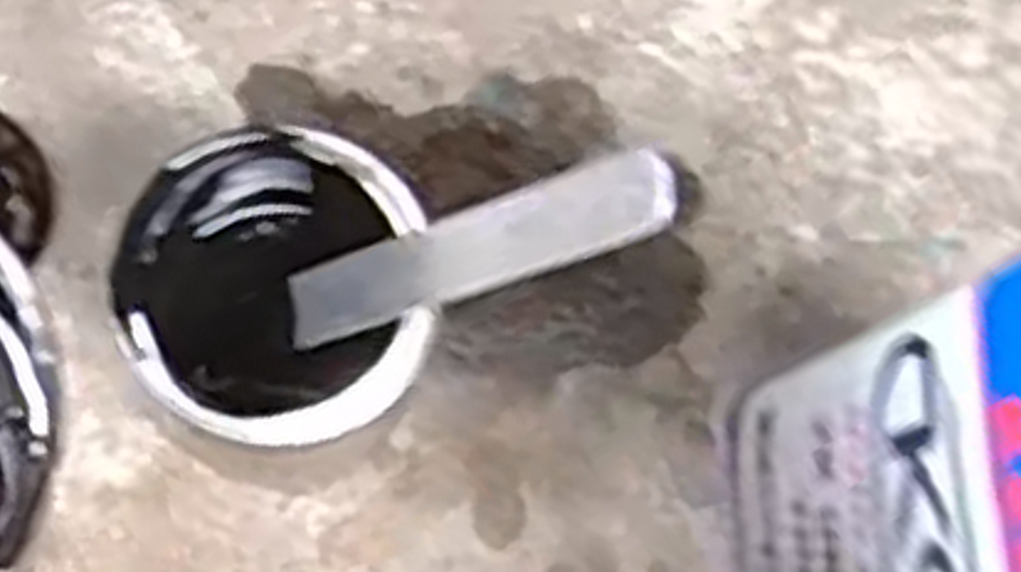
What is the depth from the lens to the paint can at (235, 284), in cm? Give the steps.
Opposite edges: (112, 317), (438, 317)
True span across the view ≈ 11.2 cm
Span in the image = 438 − 112 = 326 px
Focal length ≈ 1720 px
Depth = focal length × true span / span in the image = 1720 × 11.2 / 326 = 59.1 cm
